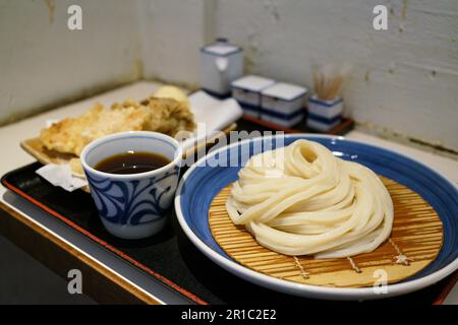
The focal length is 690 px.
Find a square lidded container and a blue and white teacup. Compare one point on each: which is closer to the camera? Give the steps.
Square lidded container: pixel (220, 67), depth ≈ 86.6 cm
Blue and white teacup: pixel (132, 189), depth ≈ 58.1 cm
Comparison: 58.1 < 86.6
Closer to the camera: blue and white teacup
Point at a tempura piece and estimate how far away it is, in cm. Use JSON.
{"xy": [92, 127], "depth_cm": 72.8}
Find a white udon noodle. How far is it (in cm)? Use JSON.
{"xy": [311, 203], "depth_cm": 60.2}
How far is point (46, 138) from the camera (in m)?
0.71
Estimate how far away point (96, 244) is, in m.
0.61
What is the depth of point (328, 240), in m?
0.57
